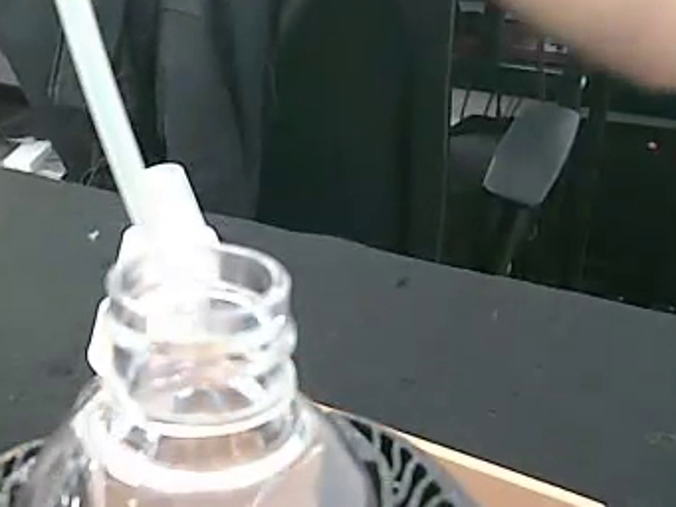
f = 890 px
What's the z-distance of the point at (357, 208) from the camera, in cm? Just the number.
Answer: 67.9
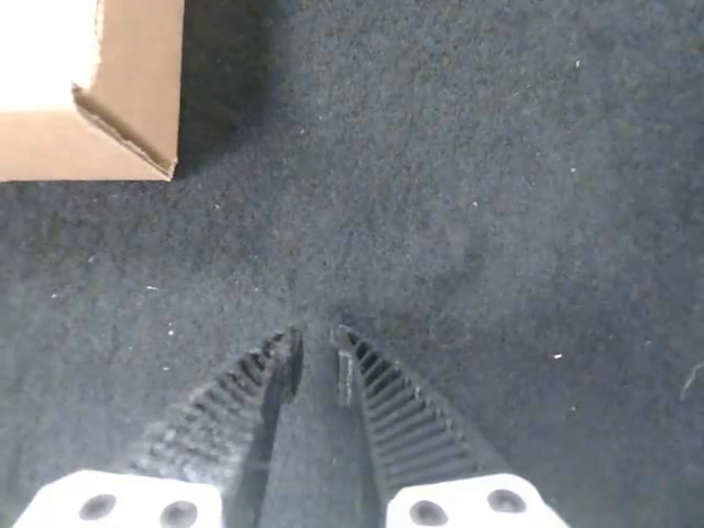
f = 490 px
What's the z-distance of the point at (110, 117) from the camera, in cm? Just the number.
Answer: 10.5
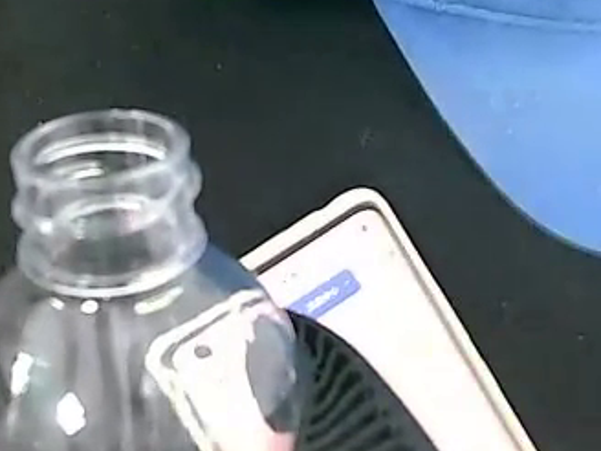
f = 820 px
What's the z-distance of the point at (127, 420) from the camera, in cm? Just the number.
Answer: 10.4
